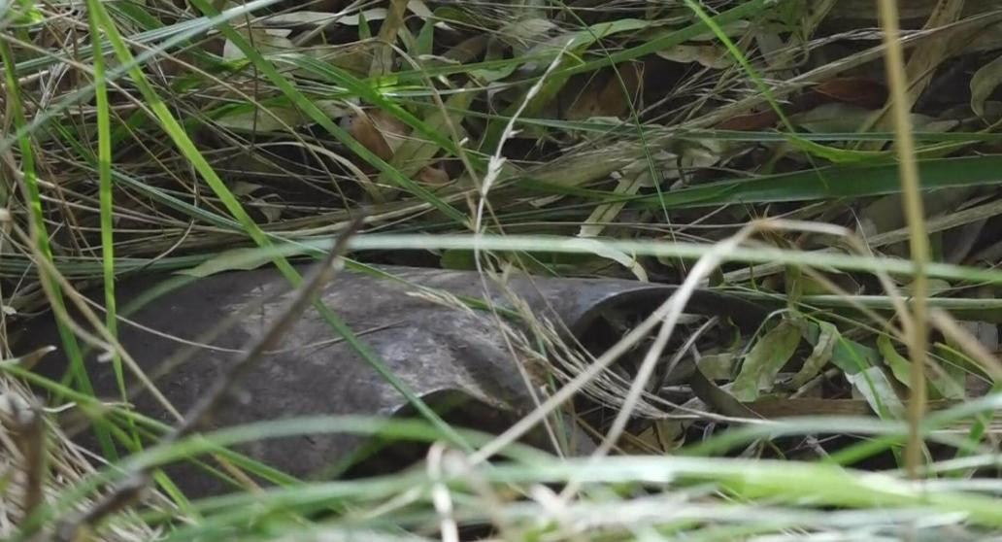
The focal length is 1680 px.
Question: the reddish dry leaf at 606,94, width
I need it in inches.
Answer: 1.1 in or so.

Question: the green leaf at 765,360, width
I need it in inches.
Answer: 0.7 in or so.

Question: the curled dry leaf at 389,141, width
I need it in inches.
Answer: 1.0 in or so.

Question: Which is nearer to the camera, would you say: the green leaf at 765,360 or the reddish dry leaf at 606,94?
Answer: It's the green leaf.

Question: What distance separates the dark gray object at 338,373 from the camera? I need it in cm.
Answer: About 80.7 cm.

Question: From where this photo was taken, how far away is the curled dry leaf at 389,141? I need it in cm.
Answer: 103.2 cm from the camera.

